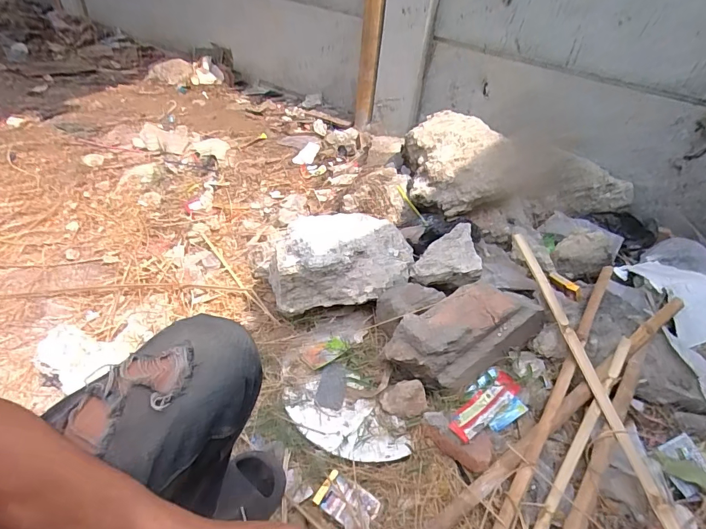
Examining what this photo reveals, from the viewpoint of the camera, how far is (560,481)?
0.744 metres

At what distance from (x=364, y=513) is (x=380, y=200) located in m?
0.824

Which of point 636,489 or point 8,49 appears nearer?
point 636,489

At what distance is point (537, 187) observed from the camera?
139.3cm

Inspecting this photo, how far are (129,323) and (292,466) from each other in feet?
1.739

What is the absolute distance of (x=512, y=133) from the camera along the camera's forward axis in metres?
1.448

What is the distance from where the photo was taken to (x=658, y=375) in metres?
0.905

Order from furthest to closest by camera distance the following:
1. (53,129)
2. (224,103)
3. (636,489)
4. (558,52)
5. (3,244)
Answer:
(224,103), (53,129), (558,52), (3,244), (636,489)

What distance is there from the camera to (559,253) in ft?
3.819

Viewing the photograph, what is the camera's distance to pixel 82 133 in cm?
149.9

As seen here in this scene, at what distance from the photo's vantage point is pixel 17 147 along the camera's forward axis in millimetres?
1413

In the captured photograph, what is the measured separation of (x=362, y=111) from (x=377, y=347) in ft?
3.818

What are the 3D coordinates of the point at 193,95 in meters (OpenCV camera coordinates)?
(-0.703, -0.747, 1.825)

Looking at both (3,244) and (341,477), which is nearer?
(341,477)

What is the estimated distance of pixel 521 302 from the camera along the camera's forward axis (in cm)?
93.2

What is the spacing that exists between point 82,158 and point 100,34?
4.458 ft

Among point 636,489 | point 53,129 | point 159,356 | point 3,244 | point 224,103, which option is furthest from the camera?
point 224,103

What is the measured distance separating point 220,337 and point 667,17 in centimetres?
134.4

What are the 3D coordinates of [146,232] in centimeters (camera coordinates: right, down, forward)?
(-61.3, -9.5, 122.8)

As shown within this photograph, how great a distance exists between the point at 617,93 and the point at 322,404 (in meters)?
1.204

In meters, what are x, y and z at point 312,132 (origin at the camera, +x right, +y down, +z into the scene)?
(-0.164, -0.539, 1.688)

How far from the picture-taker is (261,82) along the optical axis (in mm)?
1981

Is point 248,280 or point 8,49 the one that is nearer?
point 248,280
